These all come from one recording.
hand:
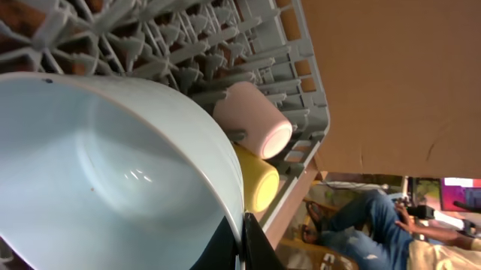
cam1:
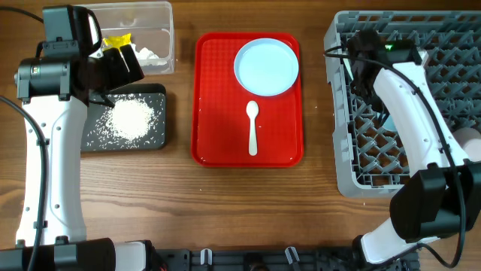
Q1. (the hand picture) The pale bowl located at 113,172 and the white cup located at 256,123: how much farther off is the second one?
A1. 15.5cm

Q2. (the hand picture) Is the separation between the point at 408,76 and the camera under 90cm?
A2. yep

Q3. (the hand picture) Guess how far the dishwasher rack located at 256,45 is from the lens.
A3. 43.0cm

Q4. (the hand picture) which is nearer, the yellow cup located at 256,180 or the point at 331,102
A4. the yellow cup located at 256,180

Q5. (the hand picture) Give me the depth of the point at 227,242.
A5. 6.8cm

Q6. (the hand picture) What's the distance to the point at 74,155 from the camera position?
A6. 12.6cm

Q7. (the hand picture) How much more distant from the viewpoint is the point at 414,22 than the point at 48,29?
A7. 17.4cm

